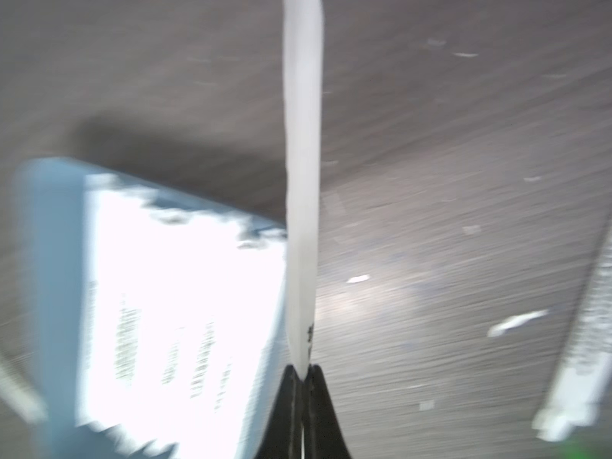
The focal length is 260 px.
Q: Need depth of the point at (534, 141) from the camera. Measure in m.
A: 0.151 metres
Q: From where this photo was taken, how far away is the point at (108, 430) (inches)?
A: 10.1 inches
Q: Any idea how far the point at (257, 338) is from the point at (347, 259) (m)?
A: 0.095 metres
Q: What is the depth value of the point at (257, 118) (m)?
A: 0.180 metres
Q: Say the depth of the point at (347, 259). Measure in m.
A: 0.191 metres
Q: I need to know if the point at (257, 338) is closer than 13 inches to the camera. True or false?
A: true
